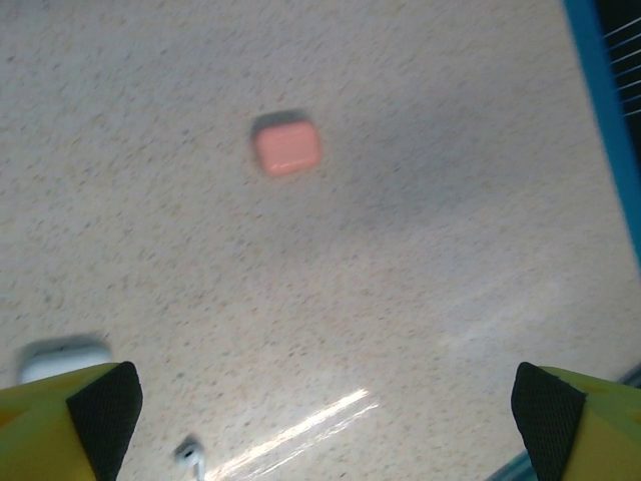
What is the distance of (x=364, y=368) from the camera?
1.259 feet

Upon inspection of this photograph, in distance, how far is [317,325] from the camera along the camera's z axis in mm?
369

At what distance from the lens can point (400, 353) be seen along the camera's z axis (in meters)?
0.40

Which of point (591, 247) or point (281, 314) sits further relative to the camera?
point (591, 247)

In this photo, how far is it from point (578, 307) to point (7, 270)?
595 millimetres

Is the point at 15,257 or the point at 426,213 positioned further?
the point at 426,213

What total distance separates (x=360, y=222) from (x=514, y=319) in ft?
0.73

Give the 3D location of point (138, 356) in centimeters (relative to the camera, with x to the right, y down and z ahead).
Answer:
(-14.9, 9.5, 31.7)

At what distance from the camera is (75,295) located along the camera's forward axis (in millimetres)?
303

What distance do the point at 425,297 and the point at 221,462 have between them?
248 millimetres

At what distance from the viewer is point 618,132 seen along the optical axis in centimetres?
53.2

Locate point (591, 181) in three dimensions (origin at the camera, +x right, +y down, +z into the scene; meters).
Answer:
(0.351, -0.075, 0.499)

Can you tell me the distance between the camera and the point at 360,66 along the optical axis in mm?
393

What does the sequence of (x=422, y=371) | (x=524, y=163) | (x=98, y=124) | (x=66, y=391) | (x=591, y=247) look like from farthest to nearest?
(x=591, y=247) > (x=524, y=163) > (x=422, y=371) > (x=98, y=124) > (x=66, y=391)

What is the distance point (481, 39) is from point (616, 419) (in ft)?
1.58

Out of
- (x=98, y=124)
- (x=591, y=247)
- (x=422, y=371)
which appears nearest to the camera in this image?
(x=98, y=124)

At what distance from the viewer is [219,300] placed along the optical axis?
1.115ft

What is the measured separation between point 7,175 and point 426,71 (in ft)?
1.30

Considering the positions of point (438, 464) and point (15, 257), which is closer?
point (15, 257)

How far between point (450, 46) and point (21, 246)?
45.4 cm

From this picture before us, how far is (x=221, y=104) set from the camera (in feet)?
1.14

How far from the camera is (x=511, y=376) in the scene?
44.5cm

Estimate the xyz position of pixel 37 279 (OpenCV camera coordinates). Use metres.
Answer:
(-0.216, 0.030, 0.295)
